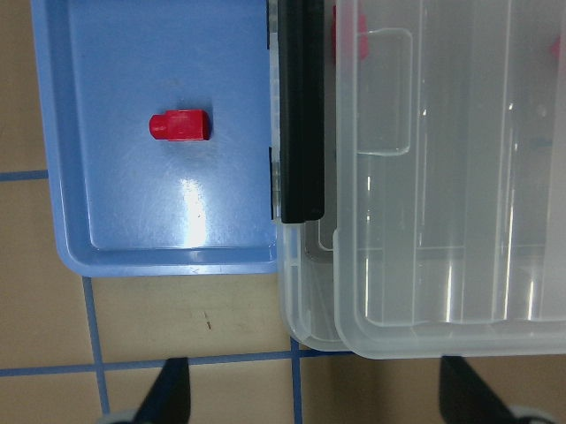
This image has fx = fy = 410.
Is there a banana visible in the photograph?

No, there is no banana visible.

which one is more distant pixel (x=229, y=47) or pixel (x=313, y=21)

pixel (x=229, y=47)

Who is nearer to the camera, pixel (x=171, y=398) or pixel (x=135, y=71)?

pixel (x=171, y=398)

What's the z-distance of pixel (x=432, y=404) from the camera?

approx. 51.4 centimeters

Need depth of the black latch at (x=301, y=114) from the camera.

approx. 28.2 centimeters

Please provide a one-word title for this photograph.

Containers

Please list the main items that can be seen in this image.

Blue tray, red block, clear plastic container with black latch, tiled surface, gripper fingers

